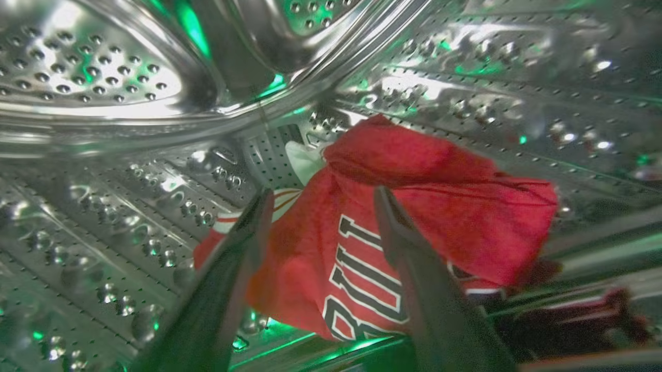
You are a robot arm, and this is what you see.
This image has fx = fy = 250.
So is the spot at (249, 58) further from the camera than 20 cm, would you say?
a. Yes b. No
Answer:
a
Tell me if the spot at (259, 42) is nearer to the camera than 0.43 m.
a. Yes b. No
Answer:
a
